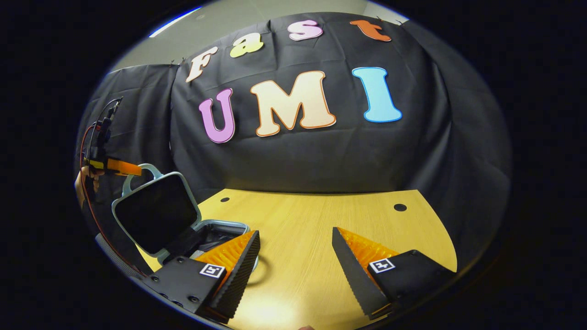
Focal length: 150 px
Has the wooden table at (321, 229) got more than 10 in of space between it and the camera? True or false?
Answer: True
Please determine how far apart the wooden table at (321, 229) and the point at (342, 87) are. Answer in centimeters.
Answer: Around 64.8 cm, point to point.
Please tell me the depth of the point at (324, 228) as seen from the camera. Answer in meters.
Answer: It's roughly 0.456 m from the lens.
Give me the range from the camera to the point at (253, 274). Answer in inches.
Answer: Close to 11.2 in.
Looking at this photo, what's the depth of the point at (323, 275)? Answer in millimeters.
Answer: I'd say 269 mm.
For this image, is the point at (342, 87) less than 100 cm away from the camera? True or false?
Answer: True
